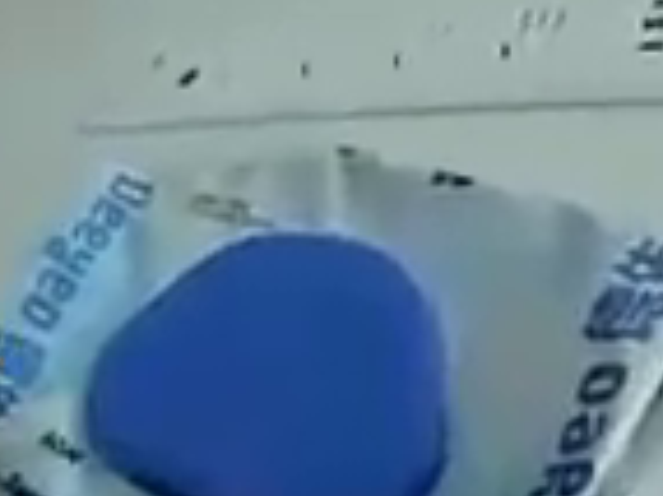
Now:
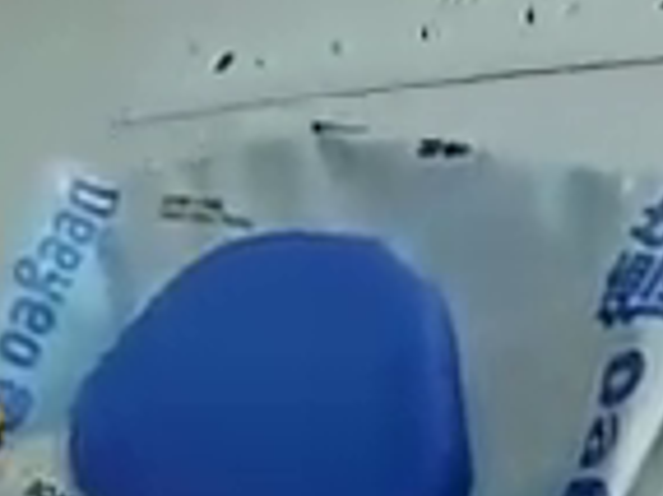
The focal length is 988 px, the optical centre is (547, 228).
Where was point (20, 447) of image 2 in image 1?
moved
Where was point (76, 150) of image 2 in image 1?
[31, 157]
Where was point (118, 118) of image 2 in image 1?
[76, 127]
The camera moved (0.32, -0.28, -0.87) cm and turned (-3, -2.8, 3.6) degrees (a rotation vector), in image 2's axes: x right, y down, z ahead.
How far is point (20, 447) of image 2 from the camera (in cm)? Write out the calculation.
In image 1: it moved, so can't triangulate
Estimated depth ≈ 22.7 cm
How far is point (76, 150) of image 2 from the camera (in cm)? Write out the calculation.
In image 1: (31, 157)
Lens distortion: too large to triangulate
Estimated depth ≈ 42.4 cm
